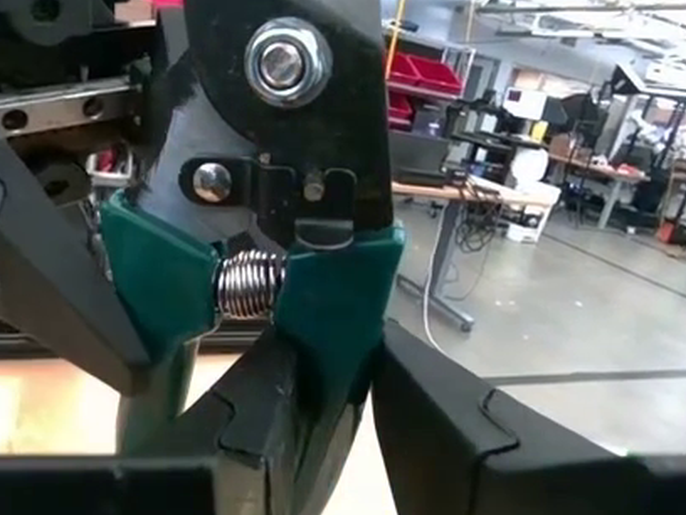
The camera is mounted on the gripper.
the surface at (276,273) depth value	9.2 cm
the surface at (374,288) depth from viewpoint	8.9 cm
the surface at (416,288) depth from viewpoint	336.2 cm
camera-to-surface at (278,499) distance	6.9 cm
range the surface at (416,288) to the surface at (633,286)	231.5 cm
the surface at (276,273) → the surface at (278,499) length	3.6 cm
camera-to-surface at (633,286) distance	469.8 cm
